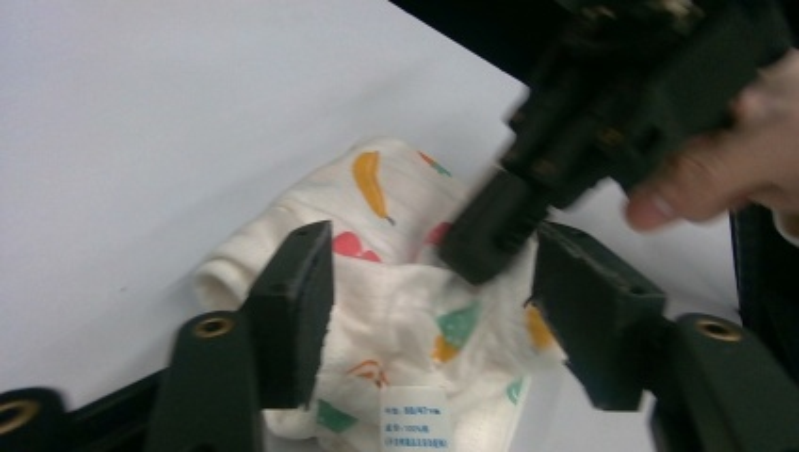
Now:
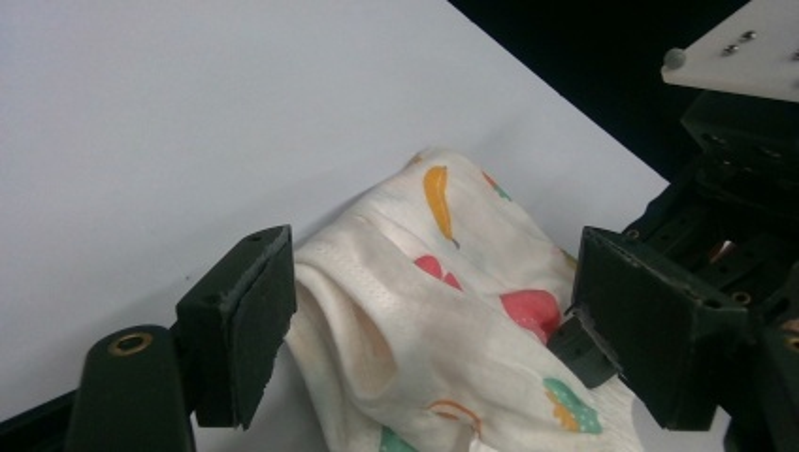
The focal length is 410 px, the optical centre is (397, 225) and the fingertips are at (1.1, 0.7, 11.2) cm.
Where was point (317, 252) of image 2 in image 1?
[231, 244]
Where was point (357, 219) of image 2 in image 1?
[276, 209]
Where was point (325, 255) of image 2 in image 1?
[237, 245]
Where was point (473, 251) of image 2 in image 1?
[410, 225]
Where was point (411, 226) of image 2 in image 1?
[337, 210]
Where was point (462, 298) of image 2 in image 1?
[381, 269]
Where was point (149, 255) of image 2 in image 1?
[83, 271]
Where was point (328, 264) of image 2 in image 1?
[239, 253]
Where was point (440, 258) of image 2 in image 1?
[361, 234]
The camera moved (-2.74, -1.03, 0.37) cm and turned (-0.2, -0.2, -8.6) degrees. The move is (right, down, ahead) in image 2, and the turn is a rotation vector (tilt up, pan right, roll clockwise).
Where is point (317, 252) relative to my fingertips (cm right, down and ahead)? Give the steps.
Same point in image 1: (231, 244)
Lens distortion: small
With the camera's turn undone = (231, 244) rotated by (0.2, 0.2, 8.6) degrees = (232, 218)
Shift in x = 232 − 317 = -85 px
Pixels from centre = 232 − 397 = -165 px
Depth = (focal length × move right − pixels from centre × move ahead) ÷ shift = (410 × (-2.74) − (-165) × 0.37) ÷ (-85) = (-1123.4 − (-61.05)) ÷ (-85) = -1062.35 ÷ (-85) = 12.5 cm
Right of the camera = (x − centre x) × depth ÷ focal length = (317 − 397) × 12.5 ÷ 410 = -2.4 cm
Down from the camera = (y − centre y) × depth ÷ focal length = (252 − 225) × 12.5 ÷ 410 = 0.8 cm
From the fingertips = (right, down, depth) − fingertips = (-2.4, 0.8, 12.5) − (1.1, 0.7, 11.2) = (-3.5, 0.1, 1.3) cm
If I closed now, would that point be between the fingertips? maybe
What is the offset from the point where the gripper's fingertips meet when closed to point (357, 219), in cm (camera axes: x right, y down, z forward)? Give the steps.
Same point in image 1: (276, 209)
Lens distortion: small
With the camera's turn undone = (276, 209) rotated by (0.2, 0.2, 8.6) degrees = (281, 190)
Shift in x = 281 − 357 = -76 px
Pixels from centre = 281 − 397 = -116 px
Depth = (focal length × move right − pixels from centre × move ahead) ÷ shift = (410 × (-2.74) − (-116) × 0.37) ÷ (-76) = (-1123.4 − (-42.92)) ÷ (-76) = -1080.48 ÷ (-76) = 14.2 cm
Right of the camera = (x − centre x) × depth ÷ focal length = (357 − 397) × 14.2 ÷ 410 = -1.4 cm
Down from the camera = (y − centre y) × depth ÷ focal length = (219 − 225) × 14.2 ÷ 410 = -0.2 cm
From the fingertips = (right, down, depth) − fingertips = (-1.4, -0.2, 14.2) − (1.1, 0.7, 11.2) = (-2.5, -0.9, 3.0) cm
If I closed now, would that point be between the fingertips? no
